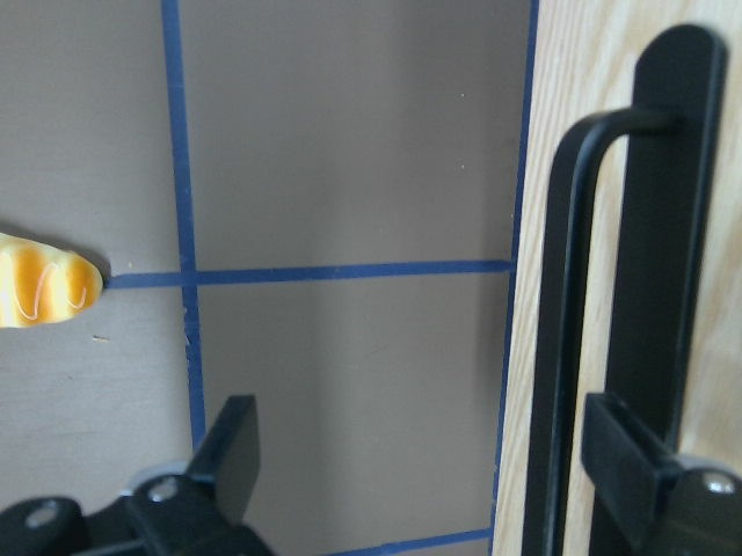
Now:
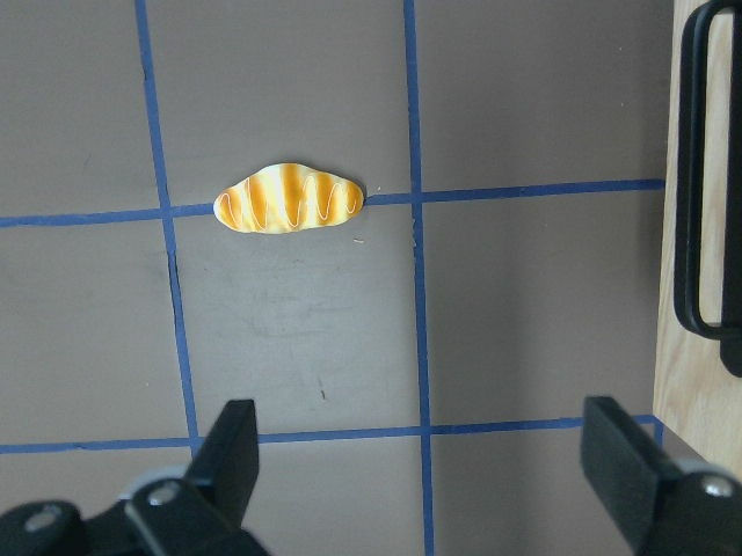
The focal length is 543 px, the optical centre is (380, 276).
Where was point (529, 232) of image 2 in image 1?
[345, 324]
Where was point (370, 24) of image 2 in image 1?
[109, 25]
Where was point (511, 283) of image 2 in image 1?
[322, 388]
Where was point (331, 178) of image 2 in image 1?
[42, 257]
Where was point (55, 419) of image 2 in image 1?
out of view
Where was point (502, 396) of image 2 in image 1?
[310, 527]
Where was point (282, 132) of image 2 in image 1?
out of view
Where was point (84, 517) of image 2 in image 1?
on the gripper
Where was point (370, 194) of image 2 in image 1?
[116, 272]
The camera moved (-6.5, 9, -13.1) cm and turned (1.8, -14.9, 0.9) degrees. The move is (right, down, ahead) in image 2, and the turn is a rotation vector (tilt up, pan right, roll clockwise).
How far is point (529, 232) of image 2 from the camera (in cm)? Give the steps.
Same point in image 1: (345, 324)
Lens distortion: small
Without the rotation = (345, 324) rotated by (-1.8, 14.9, -0.9) degrees = (489, 342)
Parallax in y = 342 - 232 = 110 px
Pixels from centre = 342 - 276 = 66 px
Depth = (focal length × move down - pixels from centre × move ahead) / parallax = (543 × 9 - 66 × (-13.1)) / 110 = (4887 - (-864.6)) / 110 = 5751.6 / 110 = 52.3 cm
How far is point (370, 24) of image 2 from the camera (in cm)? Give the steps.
Same point in image 1: (109, 25)
Lens distortion: small
Without the rotation = (109, 25) rotated by (-1.8, 14.9, -0.9) degrees = (267, 69)
Parallax in x = 267 - 370 = -103 px
Pixels from centre = 267 - 380 = -113 px
Depth = (focal length × move right - pixels from centre × move ahead) / parallax = (543 × (-6.5) - (-113) × (-13.1)) / (-103) = (-3529.5 - 1480.3) / (-103) = -5009.8 / (-103) = 48.6 cm
